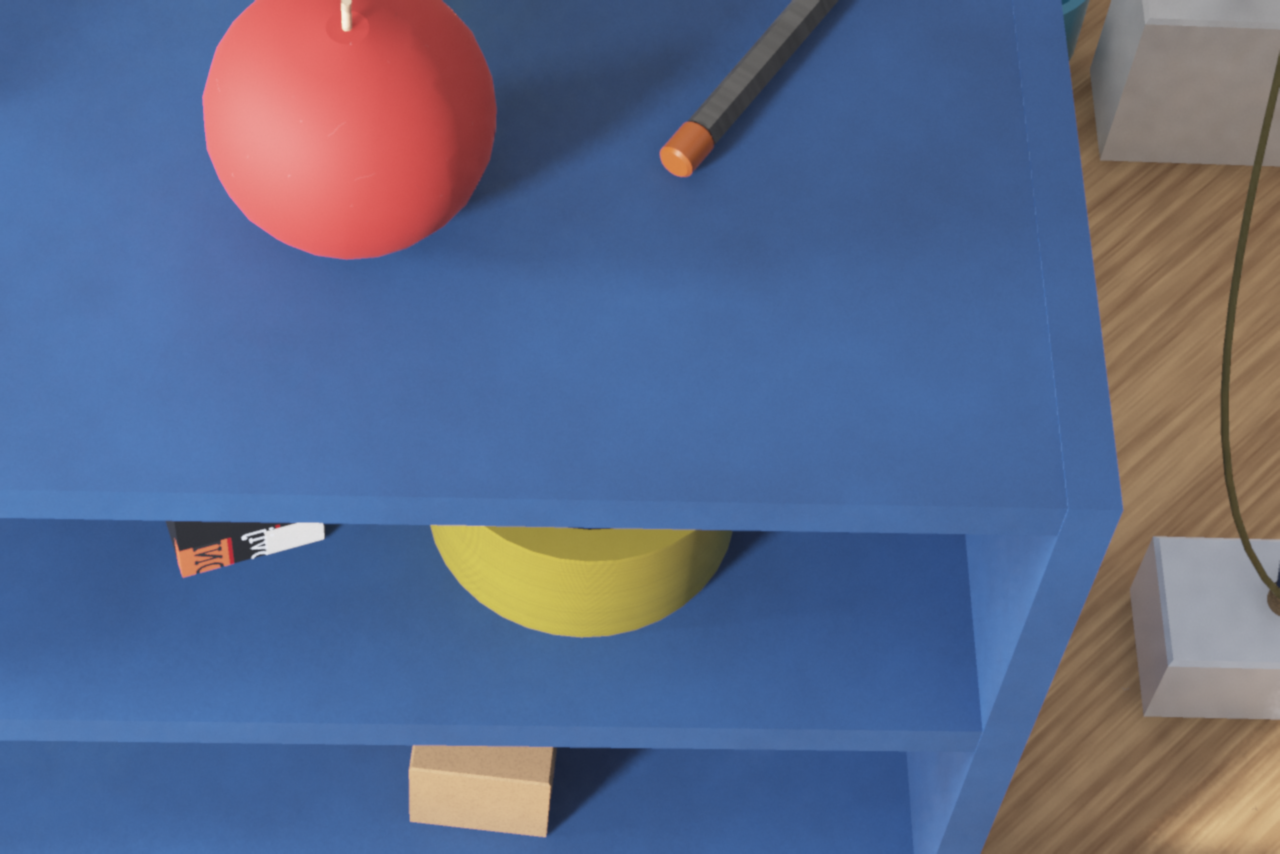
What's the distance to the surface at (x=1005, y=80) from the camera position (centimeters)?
82 cm

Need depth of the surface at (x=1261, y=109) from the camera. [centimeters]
131 cm

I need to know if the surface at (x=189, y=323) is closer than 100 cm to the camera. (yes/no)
Yes

